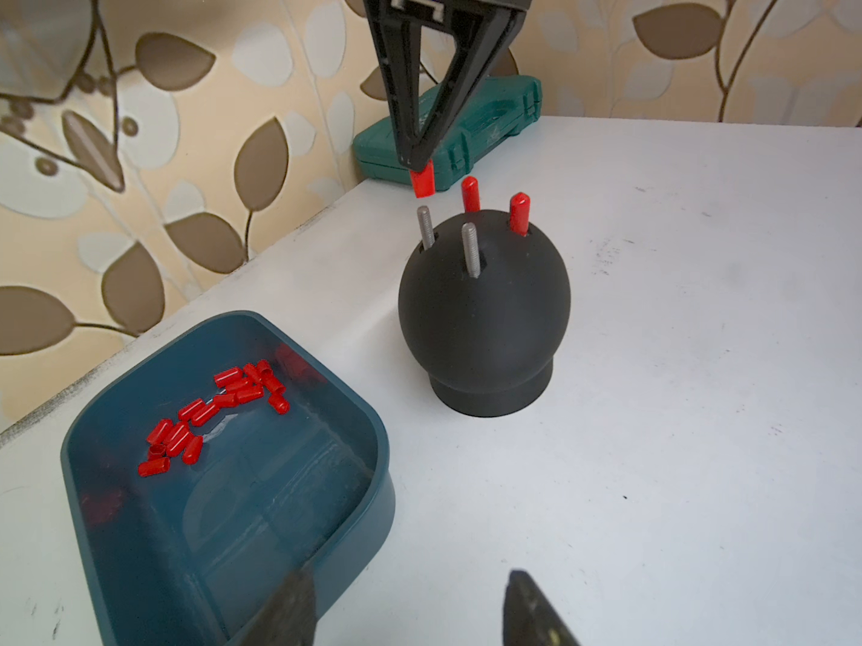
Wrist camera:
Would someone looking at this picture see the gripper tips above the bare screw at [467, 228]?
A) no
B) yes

A)

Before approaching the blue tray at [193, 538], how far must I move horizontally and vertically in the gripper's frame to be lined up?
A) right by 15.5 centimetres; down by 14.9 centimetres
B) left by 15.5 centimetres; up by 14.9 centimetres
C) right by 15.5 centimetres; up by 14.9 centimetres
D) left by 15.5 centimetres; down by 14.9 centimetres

D)

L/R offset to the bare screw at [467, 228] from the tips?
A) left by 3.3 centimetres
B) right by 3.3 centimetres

B)

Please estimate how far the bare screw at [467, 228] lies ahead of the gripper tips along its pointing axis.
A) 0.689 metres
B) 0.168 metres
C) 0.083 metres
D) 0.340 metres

B)

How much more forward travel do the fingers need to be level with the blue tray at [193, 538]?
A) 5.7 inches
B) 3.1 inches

A)

